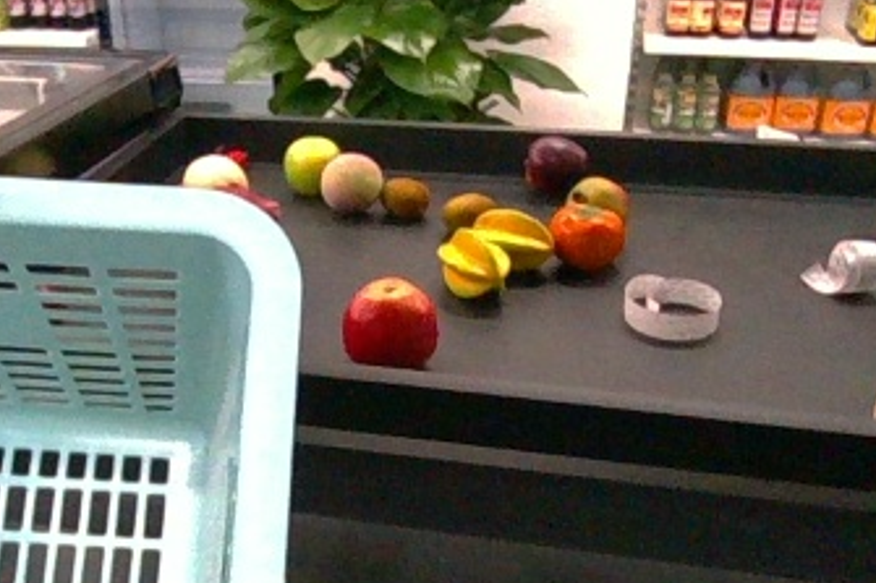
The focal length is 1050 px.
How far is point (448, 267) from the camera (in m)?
1.15
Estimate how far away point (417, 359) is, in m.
1.01
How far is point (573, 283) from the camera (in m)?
1.19
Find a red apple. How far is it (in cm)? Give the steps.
Location: (390, 325)
Opposite edges: (343, 322), (435, 322)
Size in pixels = 435 − 343 = 92 px
Actual size ≈ 8.8 cm
Depth = focal length × actual size / size in pixels = 1050 × 8.8 / 92 = 100.4 cm
